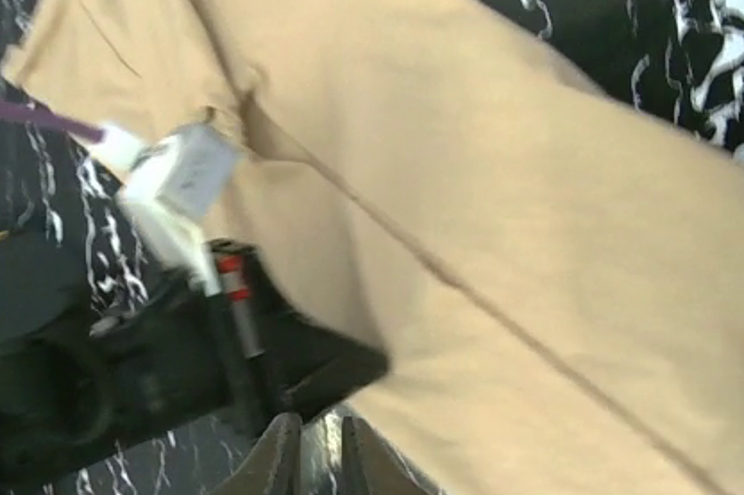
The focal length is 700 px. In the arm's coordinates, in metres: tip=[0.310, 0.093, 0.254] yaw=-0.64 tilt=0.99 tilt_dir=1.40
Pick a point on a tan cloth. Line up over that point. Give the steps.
Tan cloth: at (635, 335)
Spot straight below the gripper: (603, 363)
Error right in the image ≈ 0.015 m
Error up in the image ≈ 0.014 m
Image right, in the arm's axes = (cos(yaw), sin(yaw)) = (cos(-0.64), sin(-0.64)) = (0.802, -0.597)
Image up, in the arm's axes = (-sin(yaw), cos(yaw)) = (0.597, 0.802)
Move = error right · image right + error up · image up = 0.015 · (0.802, -0.597) + 0.014 · (0.597, 0.802) = (0.020, 0.002) m
Goal = tip + move = (0.310, 0.093) + (0.020, 0.002) = (0.330, 0.095) m
Distance to move = √(0.020² + 0.002²) = 0.02010 m
Lined up already (within 0.02 m)? 0.02010 ≥ 0.02, so no
